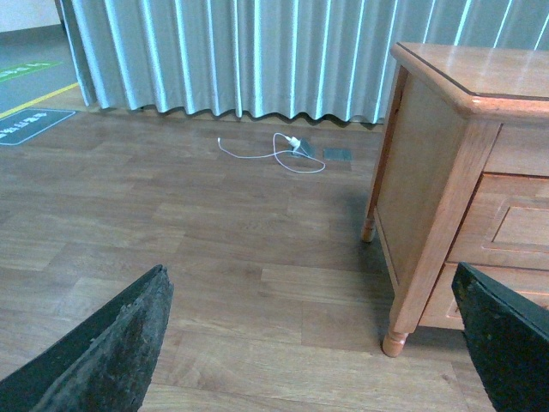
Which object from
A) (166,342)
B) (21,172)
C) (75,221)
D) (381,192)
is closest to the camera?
(166,342)

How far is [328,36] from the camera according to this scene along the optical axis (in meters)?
1.52

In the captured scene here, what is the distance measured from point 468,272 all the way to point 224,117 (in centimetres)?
180.1

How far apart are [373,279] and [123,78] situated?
4.883 ft

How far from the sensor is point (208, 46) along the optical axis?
60.99 inches

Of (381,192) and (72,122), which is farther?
(72,122)

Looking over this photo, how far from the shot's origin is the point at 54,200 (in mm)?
1097

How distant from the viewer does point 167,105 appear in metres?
1.74

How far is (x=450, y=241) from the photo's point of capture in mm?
489

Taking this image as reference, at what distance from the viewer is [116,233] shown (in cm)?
97.6

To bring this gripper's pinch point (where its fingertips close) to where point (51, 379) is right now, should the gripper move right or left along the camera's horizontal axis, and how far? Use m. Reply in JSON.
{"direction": "left", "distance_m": 0.048}

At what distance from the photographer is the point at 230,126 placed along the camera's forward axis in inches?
66.83

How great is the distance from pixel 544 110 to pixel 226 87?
1490 mm

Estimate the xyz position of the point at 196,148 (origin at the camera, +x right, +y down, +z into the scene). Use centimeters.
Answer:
(-33.1, -26.5, 146.4)

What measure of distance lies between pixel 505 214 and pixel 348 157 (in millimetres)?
1034

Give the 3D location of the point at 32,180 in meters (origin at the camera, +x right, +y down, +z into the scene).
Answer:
(-0.850, -0.106, 1.191)

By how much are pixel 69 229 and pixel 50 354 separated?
3.520 feet

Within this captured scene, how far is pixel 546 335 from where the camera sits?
0.230 ft

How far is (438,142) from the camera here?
18.80 inches

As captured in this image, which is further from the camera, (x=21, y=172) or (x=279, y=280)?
(x=21, y=172)

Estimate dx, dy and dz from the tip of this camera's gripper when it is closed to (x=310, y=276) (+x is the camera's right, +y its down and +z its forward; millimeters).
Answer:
(82, 145, 767)

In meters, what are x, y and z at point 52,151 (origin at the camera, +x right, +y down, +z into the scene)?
(-0.906, -0.243, 1.389)

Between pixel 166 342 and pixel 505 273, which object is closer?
pixel 505 273

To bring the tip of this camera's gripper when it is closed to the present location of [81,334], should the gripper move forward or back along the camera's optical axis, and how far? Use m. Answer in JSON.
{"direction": "back", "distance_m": 0.032}

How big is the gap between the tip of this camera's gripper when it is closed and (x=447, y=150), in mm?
413

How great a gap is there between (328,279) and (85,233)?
69.4 centimetres

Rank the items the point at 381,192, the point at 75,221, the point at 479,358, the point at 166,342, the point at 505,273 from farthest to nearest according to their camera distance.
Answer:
the point at 75,221 → the point at 381,192 → the point at 166,342 → the point at 505,273 → the point at 479,358
